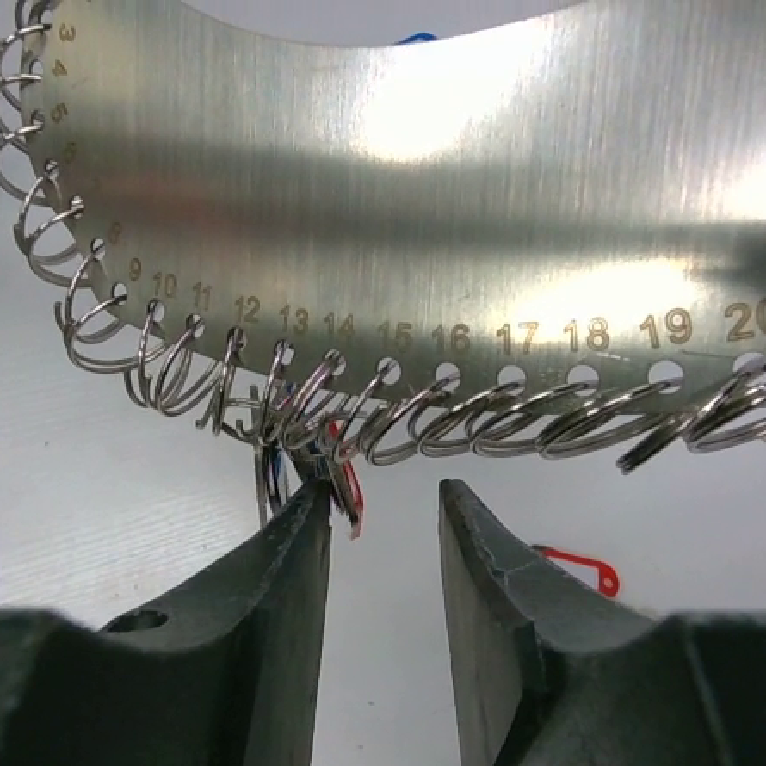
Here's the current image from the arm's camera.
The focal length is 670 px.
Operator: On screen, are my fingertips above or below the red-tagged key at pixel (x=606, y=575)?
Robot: The fingertips appear above the red-tagged key at pixel (x=606, y=575) in the camera image.
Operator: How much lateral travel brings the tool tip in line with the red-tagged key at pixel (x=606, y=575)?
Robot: Estimate: 12.0 cm to the right.
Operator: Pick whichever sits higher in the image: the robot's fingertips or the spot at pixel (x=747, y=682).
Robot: In the image, the robot's fingertips appear higher than the spot at pixel (x=747, y=682).
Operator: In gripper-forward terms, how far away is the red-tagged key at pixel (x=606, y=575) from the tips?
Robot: Around 8.4 cm forward.
